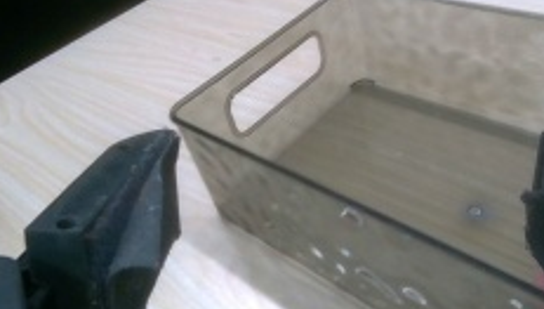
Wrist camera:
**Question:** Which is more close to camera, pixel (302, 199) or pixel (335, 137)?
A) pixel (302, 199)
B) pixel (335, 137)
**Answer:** A

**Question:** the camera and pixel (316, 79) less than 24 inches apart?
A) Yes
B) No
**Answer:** A

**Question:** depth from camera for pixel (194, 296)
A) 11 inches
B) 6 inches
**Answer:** A

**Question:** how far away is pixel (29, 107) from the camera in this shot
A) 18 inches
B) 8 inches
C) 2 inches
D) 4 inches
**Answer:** A

